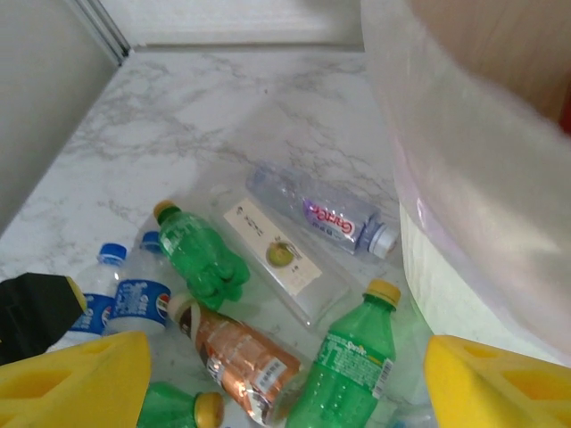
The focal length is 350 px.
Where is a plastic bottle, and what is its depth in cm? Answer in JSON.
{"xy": [351, 366], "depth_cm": 27.5}
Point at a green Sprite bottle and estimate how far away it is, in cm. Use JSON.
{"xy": [215, 272], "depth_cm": 35.1}
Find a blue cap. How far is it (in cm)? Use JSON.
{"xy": [111, 253], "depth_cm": 42.1}
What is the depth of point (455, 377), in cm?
7.8
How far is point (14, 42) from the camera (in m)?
0.575
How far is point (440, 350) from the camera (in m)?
0.085
